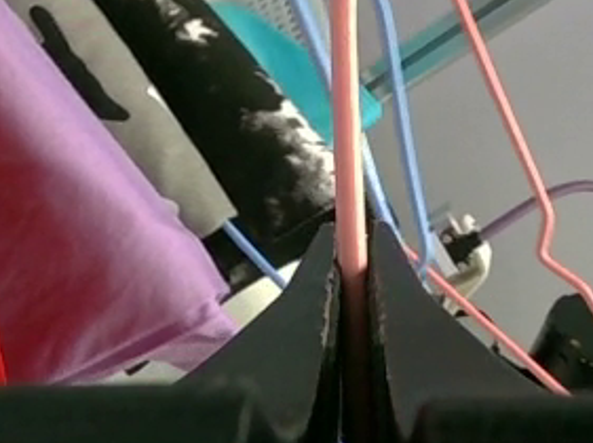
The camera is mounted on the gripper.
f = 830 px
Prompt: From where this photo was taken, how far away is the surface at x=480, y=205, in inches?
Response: The camera is 36.1in from the surface at x=480, y=205.

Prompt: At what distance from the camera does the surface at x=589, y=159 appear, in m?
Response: 0.797m from the camera.

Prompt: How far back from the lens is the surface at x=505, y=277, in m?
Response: Roughly 0.918m.

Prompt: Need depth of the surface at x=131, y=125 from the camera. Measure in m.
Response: About 0.320m.

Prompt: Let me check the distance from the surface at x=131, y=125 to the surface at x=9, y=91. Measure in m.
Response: 0.056m

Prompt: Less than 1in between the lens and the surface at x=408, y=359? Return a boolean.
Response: False

